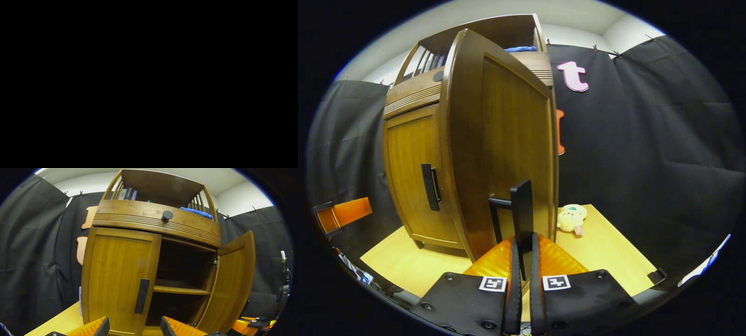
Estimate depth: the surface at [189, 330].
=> ~3.2 inches
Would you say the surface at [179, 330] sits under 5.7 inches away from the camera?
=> yes
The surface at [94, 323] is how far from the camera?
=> ~3.4 inches
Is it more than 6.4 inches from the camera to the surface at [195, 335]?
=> no
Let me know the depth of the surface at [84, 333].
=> ~2.4 inches
